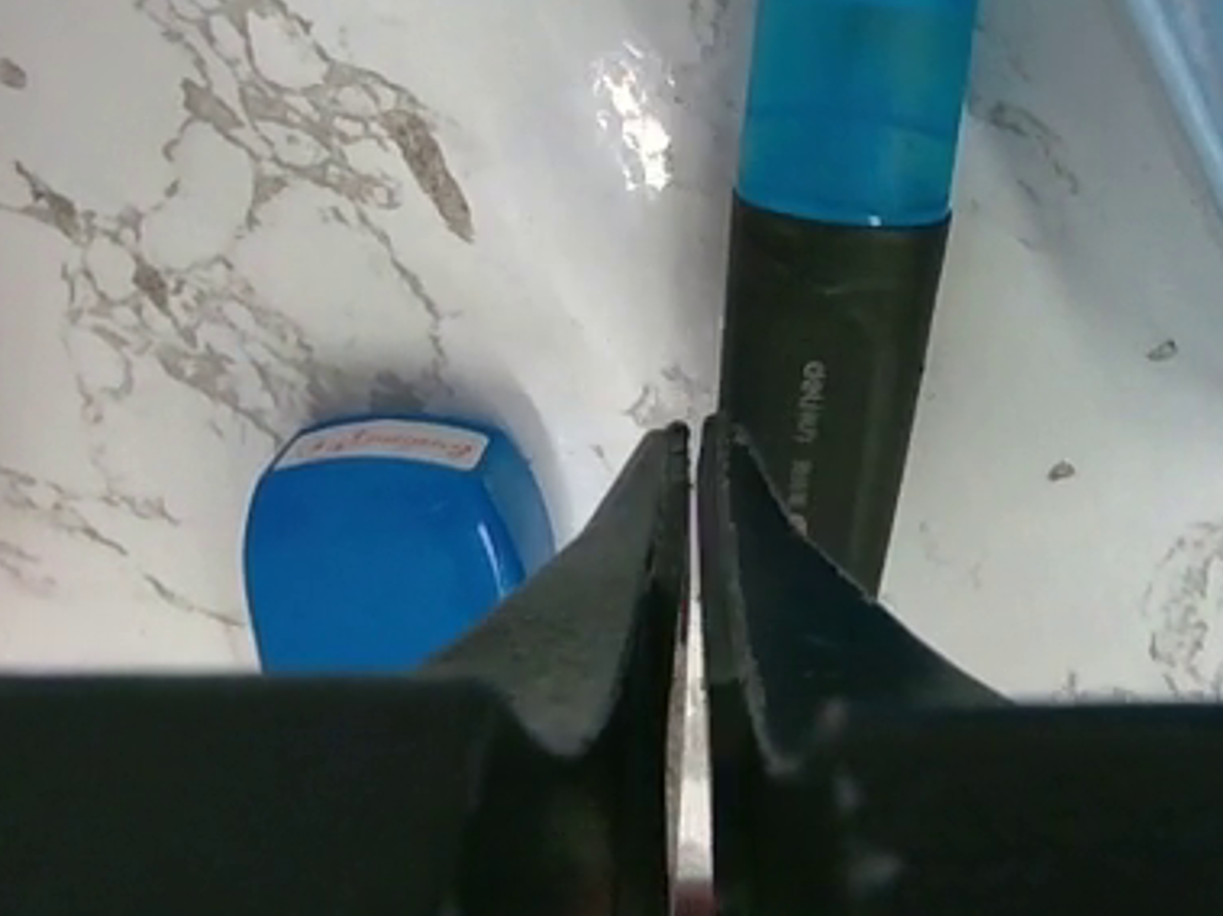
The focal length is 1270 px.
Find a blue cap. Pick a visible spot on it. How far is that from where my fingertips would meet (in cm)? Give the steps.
Where the fingertips would meet: at (691, 453), depth: about 14.9 cm
Blue cap: at (863, 46), depth: about 14.4 cm
Forward = object depth - fingertip depth = 14.4 - 14.9 = -0.5 cm
Right of the fingertips: about 1.9 cm
Down from the fingertips: about -4.7 cm
Distance = sqrt(forward^2 + right^2 + down^2) = sqrt((-0.5)^2 + 1.9^2 + (-4.7)^2) = 5.1 cm
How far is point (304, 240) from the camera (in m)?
0.181
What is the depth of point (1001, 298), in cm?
17.3
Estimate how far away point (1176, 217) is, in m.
0.166
